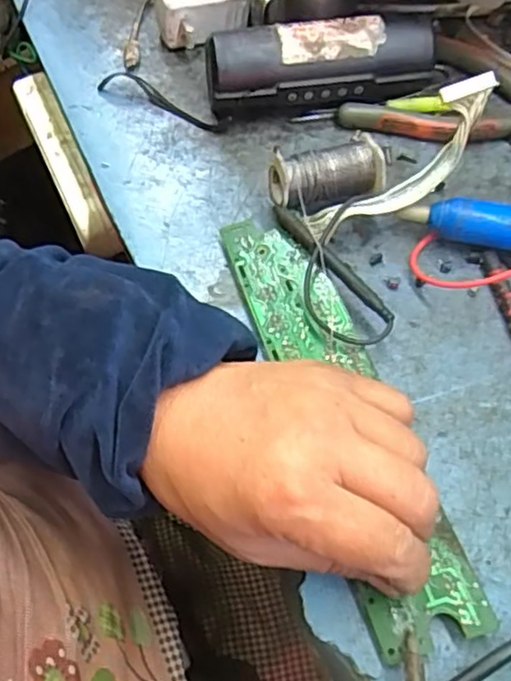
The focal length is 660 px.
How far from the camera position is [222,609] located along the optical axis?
53.2 cm

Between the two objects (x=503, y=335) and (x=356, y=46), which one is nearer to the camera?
(x=503, y=335)

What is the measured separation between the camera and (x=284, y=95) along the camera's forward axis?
0.451 m

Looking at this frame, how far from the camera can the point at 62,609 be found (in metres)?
0.313

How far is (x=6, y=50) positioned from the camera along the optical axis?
62.5 cm

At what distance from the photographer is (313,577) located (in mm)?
305

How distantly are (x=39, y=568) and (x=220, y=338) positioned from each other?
15.0cm

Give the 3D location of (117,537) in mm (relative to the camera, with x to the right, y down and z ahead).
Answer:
(-88, 124, 404)

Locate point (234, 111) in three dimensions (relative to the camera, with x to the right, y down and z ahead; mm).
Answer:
(-17, -159, 457)

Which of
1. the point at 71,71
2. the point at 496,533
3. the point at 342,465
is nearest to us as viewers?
the point at 342,465

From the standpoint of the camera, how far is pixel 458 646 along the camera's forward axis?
0.292 metres

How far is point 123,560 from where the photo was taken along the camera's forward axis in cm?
39.1

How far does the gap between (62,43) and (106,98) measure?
0.260ft

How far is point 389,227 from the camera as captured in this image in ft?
1.381

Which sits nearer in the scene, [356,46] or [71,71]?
[356,46]

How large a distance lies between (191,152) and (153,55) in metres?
0.117

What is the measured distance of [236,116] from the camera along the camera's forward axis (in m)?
0.461

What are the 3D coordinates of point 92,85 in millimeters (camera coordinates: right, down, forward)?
(-125, -193, 491)

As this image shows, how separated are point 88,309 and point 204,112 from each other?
23.8 cm

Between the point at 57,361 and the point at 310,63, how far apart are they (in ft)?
0.911

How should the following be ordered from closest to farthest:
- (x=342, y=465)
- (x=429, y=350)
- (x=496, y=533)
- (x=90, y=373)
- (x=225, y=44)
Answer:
(x=342, y=465) < (x=90, y=373) < (x=496, y=533) < (x=429, y=350) < (x=225, y=44)

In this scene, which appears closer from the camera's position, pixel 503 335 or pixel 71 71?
pixel 503 335

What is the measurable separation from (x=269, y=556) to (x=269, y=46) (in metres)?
0.324
